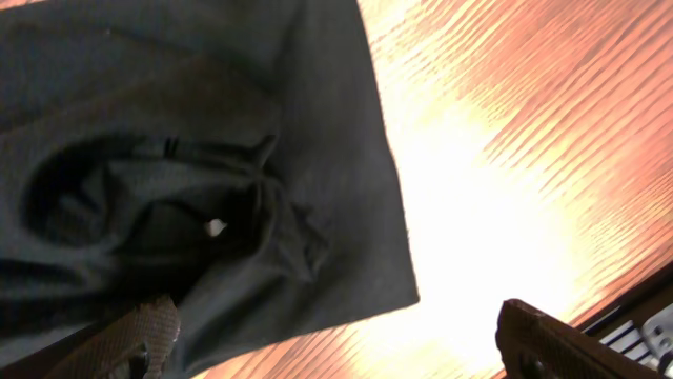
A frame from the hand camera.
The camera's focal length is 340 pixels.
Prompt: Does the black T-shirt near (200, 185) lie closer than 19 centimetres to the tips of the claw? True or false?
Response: true

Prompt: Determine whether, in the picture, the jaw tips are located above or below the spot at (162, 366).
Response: above

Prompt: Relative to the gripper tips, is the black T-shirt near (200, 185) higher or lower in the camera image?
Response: higher

